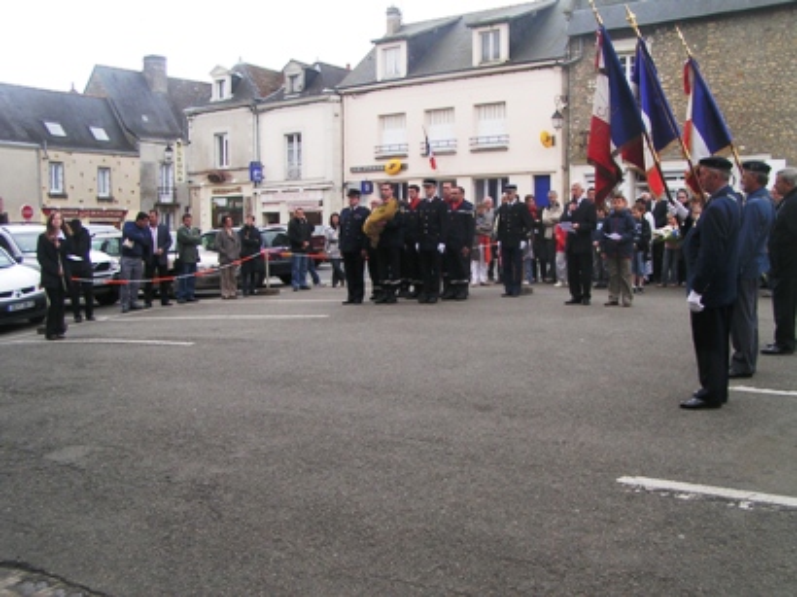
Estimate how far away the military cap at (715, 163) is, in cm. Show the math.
Endpoints: (699, 160), (732, 167)
Real size ≈ 23.5 cm
Apparent size = √((732 - 699)² + (167 - 160)²) = 34 px
Focal length ≈ 870 px
Distance = focal length × real size / apparent size = 870 × 23.5 / 34 = 601.3 cm
